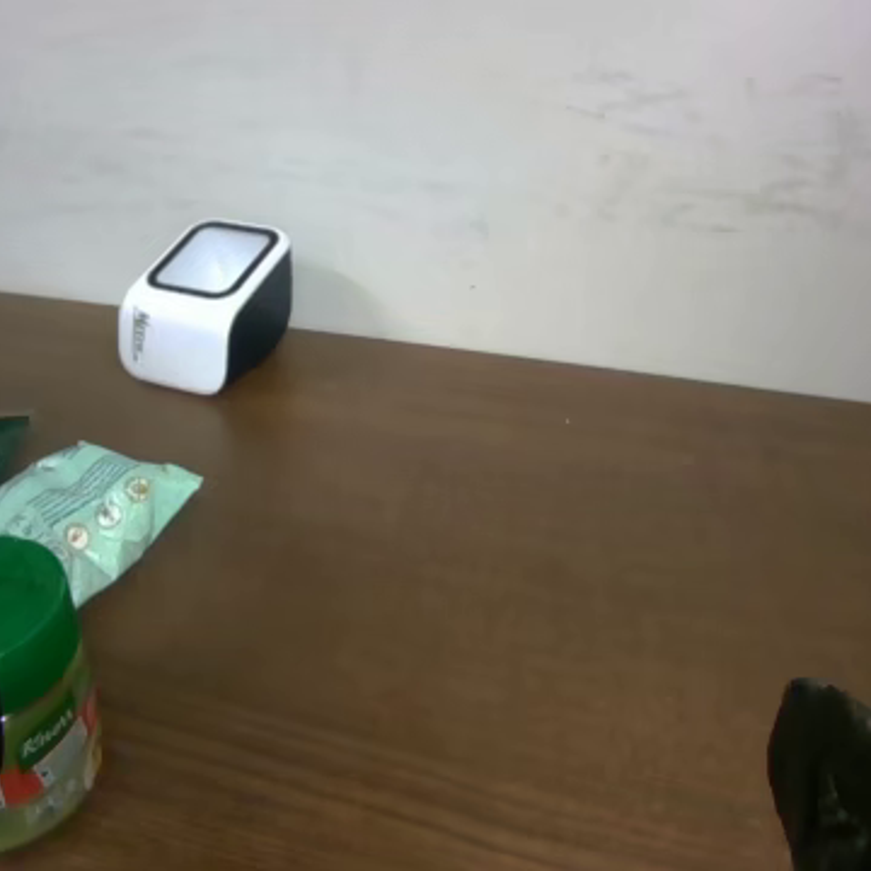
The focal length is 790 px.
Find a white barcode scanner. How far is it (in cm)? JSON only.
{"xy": [209, 303], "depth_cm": 52.7}
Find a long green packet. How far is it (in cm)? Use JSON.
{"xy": [90, 504], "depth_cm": 35.2}
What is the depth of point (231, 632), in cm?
34.7
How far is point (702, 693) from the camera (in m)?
0.327
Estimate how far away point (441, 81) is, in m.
0.543
